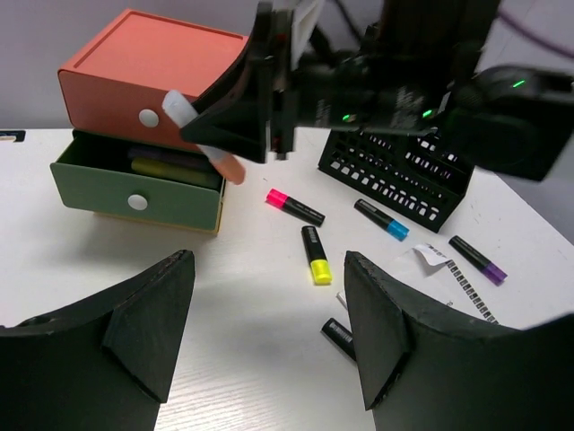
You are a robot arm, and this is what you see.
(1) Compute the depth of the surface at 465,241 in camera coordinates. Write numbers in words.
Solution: sixty-five centimetres
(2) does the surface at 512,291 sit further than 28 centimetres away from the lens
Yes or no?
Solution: yes
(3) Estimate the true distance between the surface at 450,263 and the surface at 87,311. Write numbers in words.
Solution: fifty-four centimetres
